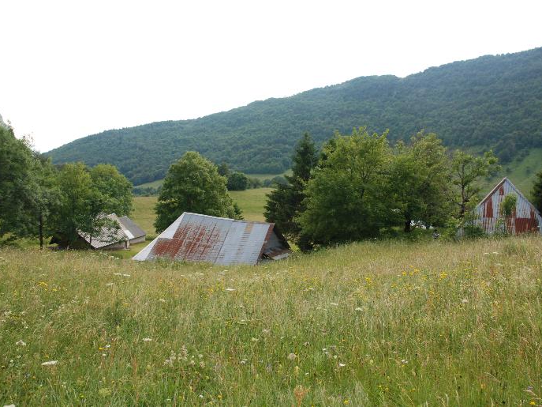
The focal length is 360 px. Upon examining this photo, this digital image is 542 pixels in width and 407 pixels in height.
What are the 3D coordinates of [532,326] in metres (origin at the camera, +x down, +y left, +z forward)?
(1.42, -3.02, 4.16)

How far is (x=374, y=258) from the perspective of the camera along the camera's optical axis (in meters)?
14.6

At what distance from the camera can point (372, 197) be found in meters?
27.0

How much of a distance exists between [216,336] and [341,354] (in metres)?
1.83

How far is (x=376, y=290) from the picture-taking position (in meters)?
6.91

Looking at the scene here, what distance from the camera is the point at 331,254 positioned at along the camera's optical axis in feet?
63.3

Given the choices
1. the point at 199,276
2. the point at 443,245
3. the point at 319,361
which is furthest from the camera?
the point at 443,245

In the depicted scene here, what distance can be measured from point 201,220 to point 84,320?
2283 centimetres

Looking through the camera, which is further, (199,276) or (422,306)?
(199,276)

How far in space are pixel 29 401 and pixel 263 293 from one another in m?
4.28

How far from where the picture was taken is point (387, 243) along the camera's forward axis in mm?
20624

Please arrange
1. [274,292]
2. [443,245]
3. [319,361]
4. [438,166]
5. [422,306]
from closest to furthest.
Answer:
1. [319,361]
2. [422,306]
3. [274,292]
4. [443,245]
5. [438,166]

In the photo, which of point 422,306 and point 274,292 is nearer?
point 422,306

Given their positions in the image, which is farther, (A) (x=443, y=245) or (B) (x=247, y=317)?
(A) (x=443, y=245)

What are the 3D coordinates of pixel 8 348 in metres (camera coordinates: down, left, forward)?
(1.80, 3.25, 4.54)

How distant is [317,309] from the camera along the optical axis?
224 inches

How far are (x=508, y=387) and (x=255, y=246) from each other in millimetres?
21787

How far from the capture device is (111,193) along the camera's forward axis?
44.6m

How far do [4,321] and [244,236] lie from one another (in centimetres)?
2081

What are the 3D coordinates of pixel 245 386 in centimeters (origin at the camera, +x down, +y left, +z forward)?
(193, 27, 383)

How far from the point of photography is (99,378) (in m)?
4.06

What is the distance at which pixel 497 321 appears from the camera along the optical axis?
4559 mm

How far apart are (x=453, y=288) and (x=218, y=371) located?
4.53m
